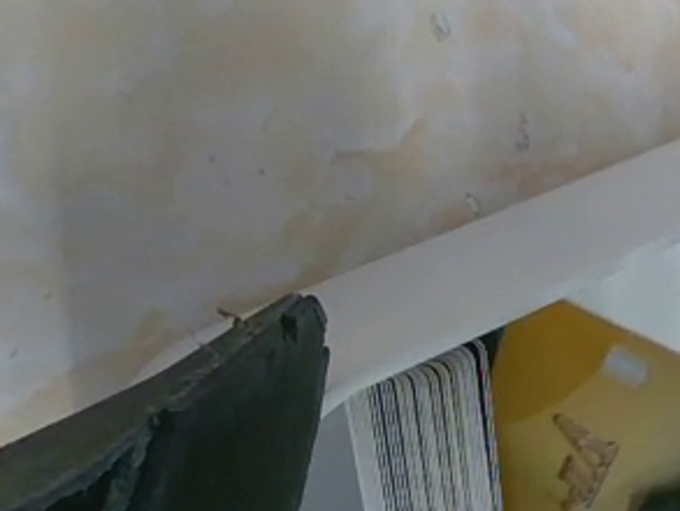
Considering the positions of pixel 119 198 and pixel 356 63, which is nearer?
pixel 119 198

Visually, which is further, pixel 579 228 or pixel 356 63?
pixel 356 63

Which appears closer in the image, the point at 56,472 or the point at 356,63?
the point at 56,472

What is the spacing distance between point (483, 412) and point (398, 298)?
0.029 metres

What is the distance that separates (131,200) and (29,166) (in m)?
0.021

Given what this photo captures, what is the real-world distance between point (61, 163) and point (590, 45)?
148mm

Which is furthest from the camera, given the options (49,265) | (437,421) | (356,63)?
(356,63)

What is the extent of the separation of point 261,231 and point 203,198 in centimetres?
1.5

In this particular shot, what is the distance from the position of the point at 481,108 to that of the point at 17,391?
0.127 metres

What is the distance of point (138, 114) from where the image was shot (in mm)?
223

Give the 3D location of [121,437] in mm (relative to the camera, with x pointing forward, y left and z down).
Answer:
(100, 19, 16)

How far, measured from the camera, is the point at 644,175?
0.257 metres

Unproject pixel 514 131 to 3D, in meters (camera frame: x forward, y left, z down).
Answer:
(0.270, -0.047, -0.034)

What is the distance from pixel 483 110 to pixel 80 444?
184 millimetres

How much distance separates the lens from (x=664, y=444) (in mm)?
211

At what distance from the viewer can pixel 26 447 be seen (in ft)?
0.333

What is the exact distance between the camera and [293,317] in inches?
5.59

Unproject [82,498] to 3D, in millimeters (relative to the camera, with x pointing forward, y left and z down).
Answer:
(86, 19, 19)

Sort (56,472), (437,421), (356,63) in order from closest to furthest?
(56,472) → (437,421) → (356,63)

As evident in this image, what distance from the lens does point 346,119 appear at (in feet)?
0.806

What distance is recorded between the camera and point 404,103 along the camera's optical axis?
25.3cm

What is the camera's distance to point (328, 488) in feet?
0.613

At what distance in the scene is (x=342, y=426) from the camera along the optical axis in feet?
0.595
